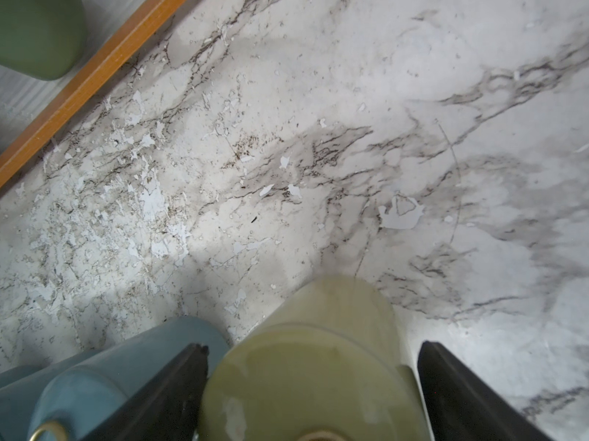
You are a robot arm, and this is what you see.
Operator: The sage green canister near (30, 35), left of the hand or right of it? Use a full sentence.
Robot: With respect to the fingers, the sage green canister near (30, 35) is located on the left.
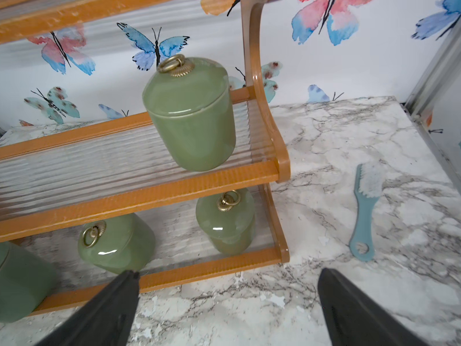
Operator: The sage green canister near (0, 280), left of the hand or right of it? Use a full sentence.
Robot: With respect to the fingers, the sage green canister near (0, 280) is located on the left.
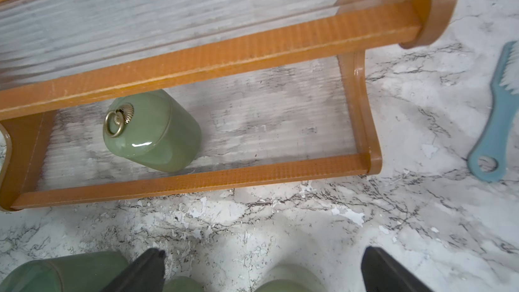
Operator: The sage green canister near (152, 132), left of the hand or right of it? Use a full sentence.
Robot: With respect to the fingers, the sage green canister near (152, 132) is located on the left.
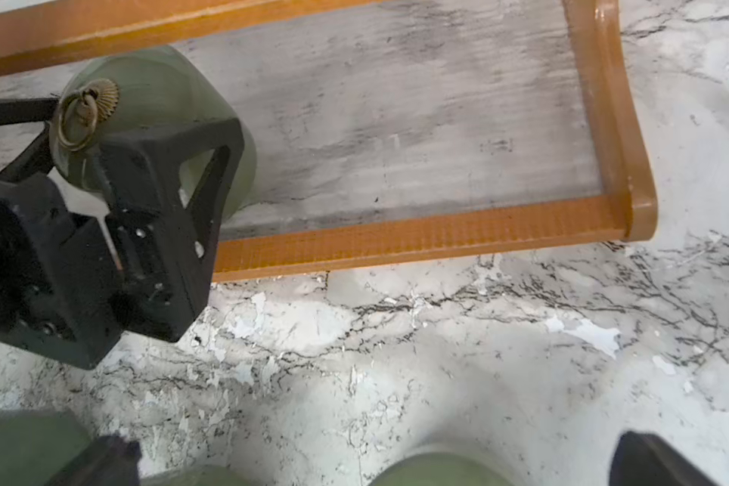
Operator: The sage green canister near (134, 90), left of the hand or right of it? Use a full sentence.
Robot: With respect to the fingers, the sage green canister near (134, 90) is located on the left.
